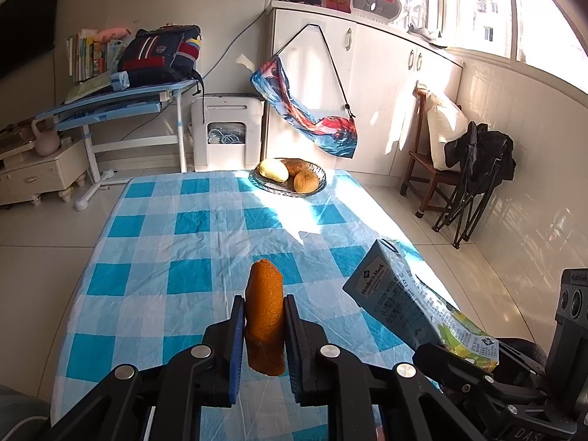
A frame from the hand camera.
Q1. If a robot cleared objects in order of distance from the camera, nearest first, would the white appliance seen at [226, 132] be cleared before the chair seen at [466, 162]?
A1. no

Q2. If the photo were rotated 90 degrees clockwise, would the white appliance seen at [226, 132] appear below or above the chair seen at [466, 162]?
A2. above

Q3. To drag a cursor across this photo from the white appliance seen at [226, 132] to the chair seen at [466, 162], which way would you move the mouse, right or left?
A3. right

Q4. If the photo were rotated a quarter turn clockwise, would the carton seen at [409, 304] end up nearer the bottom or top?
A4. bottom

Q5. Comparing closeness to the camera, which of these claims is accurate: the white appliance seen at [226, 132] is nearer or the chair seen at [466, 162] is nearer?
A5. the chair is nearer

